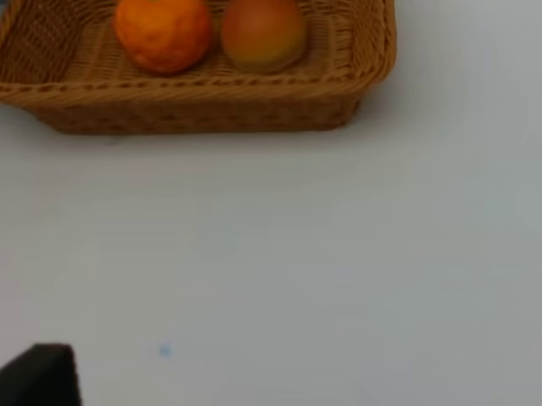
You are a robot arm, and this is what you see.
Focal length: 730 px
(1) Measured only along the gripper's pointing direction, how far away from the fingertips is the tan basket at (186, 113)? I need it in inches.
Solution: Depth-wise, along the approach, the tan basket at (186, 113) lies in front of the fingers by 16.4 inches.
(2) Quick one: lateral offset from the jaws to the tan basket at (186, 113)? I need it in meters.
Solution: Laterally, the tan basket at (186, 113) lies away from the gripper tips by 0.108 meters to the left.
